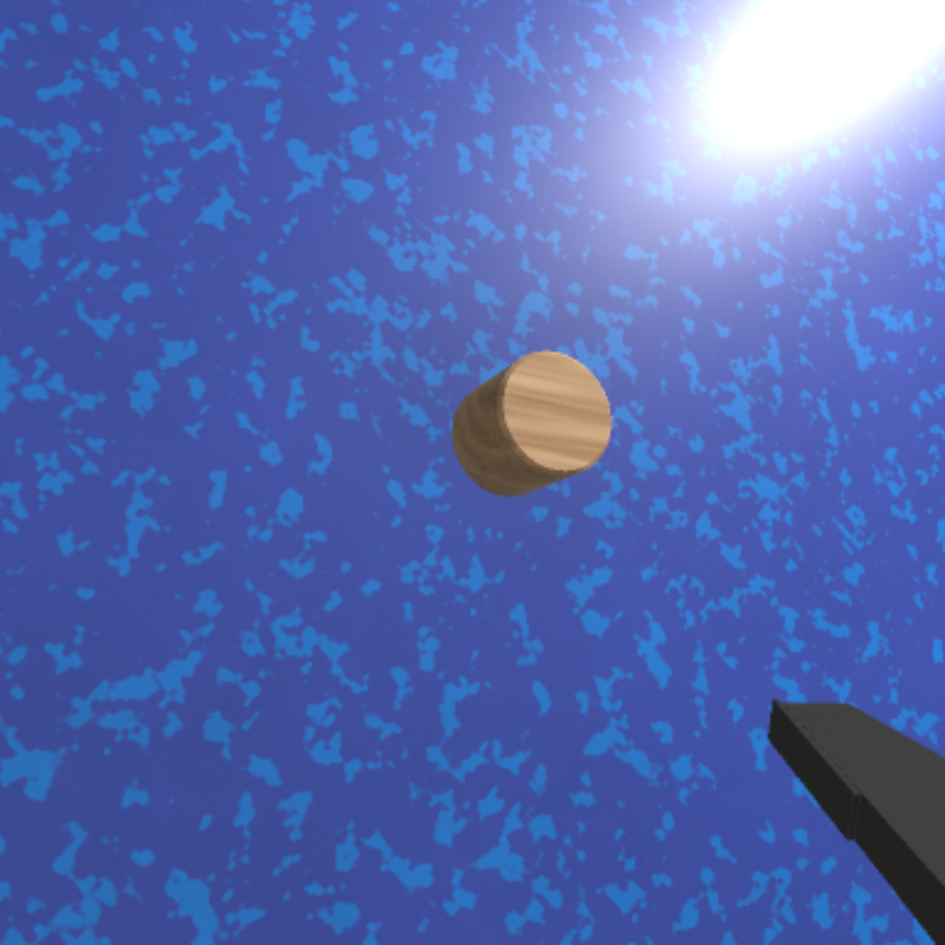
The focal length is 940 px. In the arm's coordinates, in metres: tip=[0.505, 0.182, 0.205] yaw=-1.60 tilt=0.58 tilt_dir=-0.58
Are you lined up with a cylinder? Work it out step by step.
Cylinder: at (532, 424)
Where the gripper would land: (215, 708)
Gap right in the image ≈ 0.070 m
Gap up in the image ≈ 0.067 m
Image right, in the arm's axes = (cos(yaw), sin(yaw)) = (cos(-1.60), sin(-1.60)) = (-0.029, -1.000)
Image up, in the arm's axes = (-sin(yaw), cos(yaw)) = (1.000, -0.029)
Move = gap right × image right + gap up × image up = 0.070 × (-0.029, -1.000) + 0.067 × (1.000, -0.029) = (0.065, -0.072) m
New position = tip + move = (0.505, 0.182) + (0.065, -0.072) = (0.570, 0.110) m
Distance to move = √(0.065² + (-0.072)²) = 0.097 m
Lined up (within 0.02 m)? 0.097 ≥ 0.02, so no
